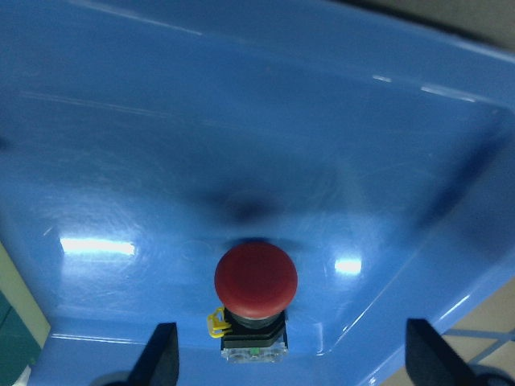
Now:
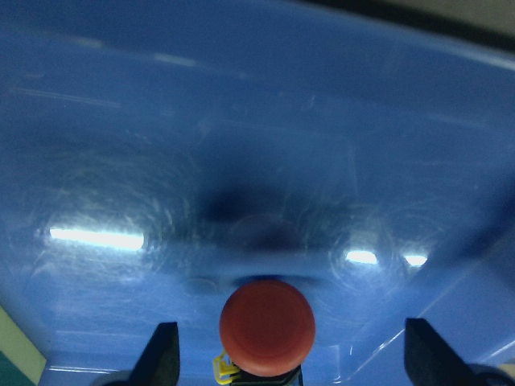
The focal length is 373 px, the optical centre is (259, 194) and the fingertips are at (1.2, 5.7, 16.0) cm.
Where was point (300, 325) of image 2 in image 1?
[284, 276]
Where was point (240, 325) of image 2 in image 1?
[232, 276]
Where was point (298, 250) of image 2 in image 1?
[282, 213]
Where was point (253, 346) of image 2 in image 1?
[244, 293]
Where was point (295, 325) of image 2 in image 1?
[280, 276]
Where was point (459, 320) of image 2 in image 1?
[425, 280]
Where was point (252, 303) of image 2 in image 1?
[242, 259]
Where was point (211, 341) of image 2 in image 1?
[204, 306]
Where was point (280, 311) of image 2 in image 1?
[267, 265]
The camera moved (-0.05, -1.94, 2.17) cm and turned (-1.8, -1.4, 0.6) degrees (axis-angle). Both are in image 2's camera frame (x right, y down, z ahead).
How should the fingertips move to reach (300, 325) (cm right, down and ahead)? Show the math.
Match in image 1: (284, 276)
Lens distortion: small
Corrected for the turn = (284, 276) rotated by (1.8, 1.4, -0.6) degrees = (294, 264)
Shift in y = 264 - 325 = -61 px
Pixels from centre = 264 - 194 = 70 px
Depth = (focal length × move down - pixels from centre × move ahead) / shift = (373 × (-1.94) - 70 × 2.17) / (-61) = (-723.62 - 151.9) / (-61) = -875.52 / (-61) = 14.4 cm
Right of the camera = (x - centre x) × depth / focal length = (300 - 259) × 14.4 / 373 = 1.6 cm
Down from the camera = (y - centre y) × depth / focal length = (325 - 194) × 14.4 / 373 = 5.1 cm
From the fingertips = (right, down, depth) - fingertips = (1.6, 5.1, 14.4) - (1.2, 5.7, 16.0) = (0.4, -0.6, -1.6) cm
Would closing now pinch that exact spot? yes
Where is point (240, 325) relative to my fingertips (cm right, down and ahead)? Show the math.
Match in image 1: (232, 276)
Lens distortion: small
Corrected for the turn = (232, 276) rotated by (1.8, 1.4, -0.6) degrees = (242, 264)
Shift in y = 264 - 325 = -61 px
Pixels from centre = 264 - 194 = 70 px
Depth = (focal length × move down - pixels from centre × move ahead) / shift = (373 × (-1.94) - 70 × 2.17) / (-61) = (-723.62 - 151.9) / (-61) = -875.52 / (-61) = 14.4 cm
Right of the camera = (x - centre x) × depth / focal length = (240 - 259) × 14.4 / 373 = -0.7 cm
Down from the camera = (y - centre y) × depth / focal length = (325 - 194) × 14.4 / 373 = 5.1 cm
From the fingertips = (right, down, depth) - fingertips = (-0.7, 5.1, 14.4) - (1.2, 5.7, 16.0) = (-1.9, -0.6, -1.6) cm
Would closing now pinch that exact spot? yes
